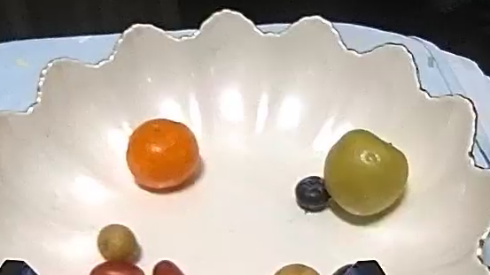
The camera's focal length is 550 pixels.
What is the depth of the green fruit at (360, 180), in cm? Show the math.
True span ≈ 4.3 cm
Edge pixels: (343, 209), (384, 141)
Span in pixels = √((384 - 343)² + (209 - 141)²) = 79 px
Distance = focal length · true span / span in pixels = 550 · 4.3 / 79 = 29.9 cm
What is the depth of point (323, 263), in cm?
28.5
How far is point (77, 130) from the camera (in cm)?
35.4
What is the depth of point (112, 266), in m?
0.279
